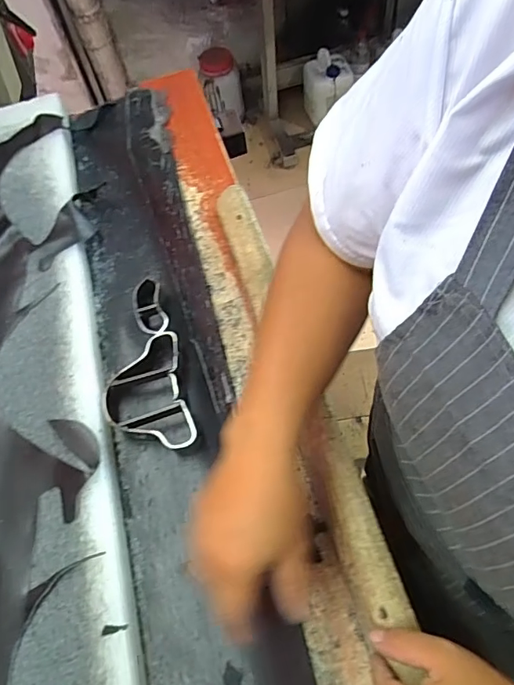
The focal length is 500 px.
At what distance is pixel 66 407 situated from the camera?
523mm

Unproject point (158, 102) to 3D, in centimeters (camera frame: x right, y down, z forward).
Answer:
(-15.0, -36.6, 75.6)

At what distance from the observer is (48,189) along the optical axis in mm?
669

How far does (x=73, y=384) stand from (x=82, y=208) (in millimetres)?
275

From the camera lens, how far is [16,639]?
425 millimetres

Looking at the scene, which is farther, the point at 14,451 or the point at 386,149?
the point at 14,451

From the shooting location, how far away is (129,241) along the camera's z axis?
0.66 m

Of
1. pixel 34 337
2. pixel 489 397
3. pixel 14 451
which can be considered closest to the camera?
pixel 489 397

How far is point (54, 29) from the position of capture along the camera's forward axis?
1646 millimetres

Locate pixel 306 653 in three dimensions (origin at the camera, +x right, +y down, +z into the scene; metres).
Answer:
(0.042, 0.260, 0.415)

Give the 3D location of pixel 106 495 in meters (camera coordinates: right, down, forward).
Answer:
(-0.144, 0.147, 0.475)

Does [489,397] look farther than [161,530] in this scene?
No

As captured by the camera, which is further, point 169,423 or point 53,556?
point 169,423

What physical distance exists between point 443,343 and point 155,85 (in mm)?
703

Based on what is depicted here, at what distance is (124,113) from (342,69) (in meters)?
1.50

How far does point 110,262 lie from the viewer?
2.144 feet

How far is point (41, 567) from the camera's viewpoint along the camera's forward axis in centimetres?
45.0

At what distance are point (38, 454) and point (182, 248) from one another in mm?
291

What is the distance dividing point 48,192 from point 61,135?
0.12m

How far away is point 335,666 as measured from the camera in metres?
0.41

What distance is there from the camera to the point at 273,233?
80.44 inches

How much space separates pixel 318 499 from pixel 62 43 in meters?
1.85

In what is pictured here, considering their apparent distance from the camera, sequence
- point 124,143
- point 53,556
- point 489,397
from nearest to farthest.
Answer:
1. point 489,397
2. point 53,556
3. point 124,143
